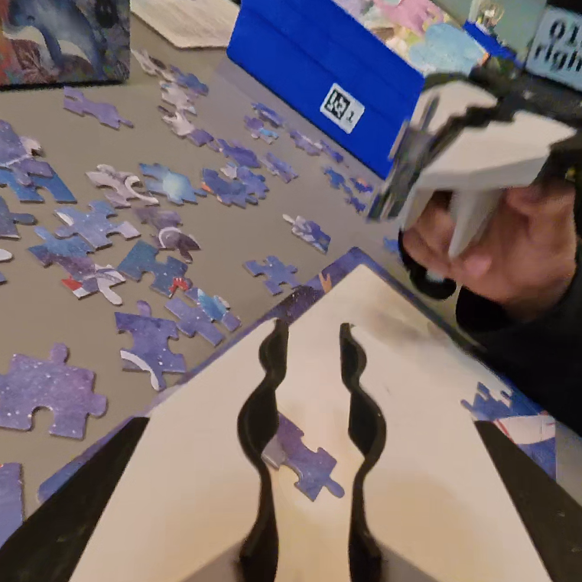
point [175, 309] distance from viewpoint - 23.5 centimetres
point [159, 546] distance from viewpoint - 6.6 centimetres
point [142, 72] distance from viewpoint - 41.5 centimetres
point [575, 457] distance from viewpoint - 33.3 centimetres
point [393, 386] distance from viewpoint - 10.2 centimetres
